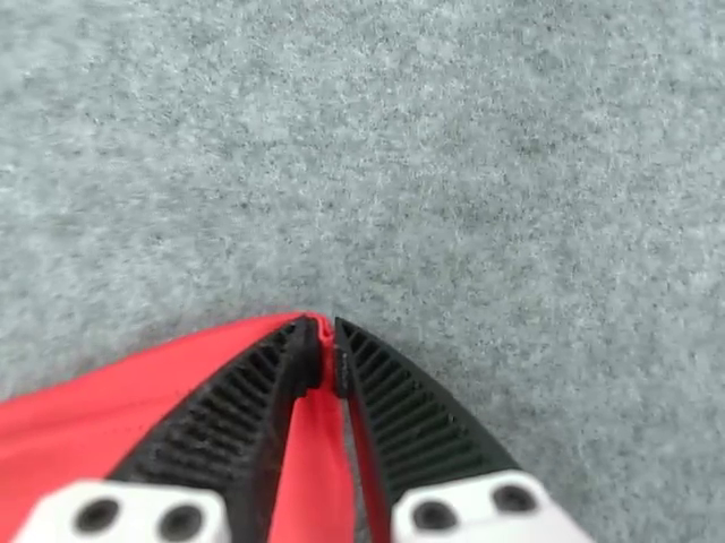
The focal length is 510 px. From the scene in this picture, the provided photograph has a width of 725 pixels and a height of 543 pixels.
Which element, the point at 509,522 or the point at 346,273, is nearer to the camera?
the point at 509,522

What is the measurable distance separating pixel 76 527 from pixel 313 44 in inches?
5.66

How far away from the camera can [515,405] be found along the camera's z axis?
154mm

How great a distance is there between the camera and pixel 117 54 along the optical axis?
156 mm

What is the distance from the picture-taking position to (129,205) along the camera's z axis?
151 mm

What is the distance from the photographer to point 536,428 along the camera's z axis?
0.504 feet

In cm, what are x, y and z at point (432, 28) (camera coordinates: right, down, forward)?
(2.5, -7.7, 16.9)

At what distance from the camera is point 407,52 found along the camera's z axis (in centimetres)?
16.7

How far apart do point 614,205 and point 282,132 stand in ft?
0.355

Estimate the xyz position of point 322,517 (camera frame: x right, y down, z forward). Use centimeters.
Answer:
(-0.9, 6.7, 13.7)

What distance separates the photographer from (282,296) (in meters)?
0.152

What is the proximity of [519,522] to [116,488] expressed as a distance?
0.058m

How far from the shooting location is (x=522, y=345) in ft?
0.515

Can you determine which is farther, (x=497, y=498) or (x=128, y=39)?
(x=128, y=39)

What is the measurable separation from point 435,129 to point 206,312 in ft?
0.297

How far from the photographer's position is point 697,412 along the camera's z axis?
0.158 m

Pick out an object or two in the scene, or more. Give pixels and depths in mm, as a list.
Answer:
- red shirt (126, 420): 134 mm

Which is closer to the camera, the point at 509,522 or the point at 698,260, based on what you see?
the point at 509,522
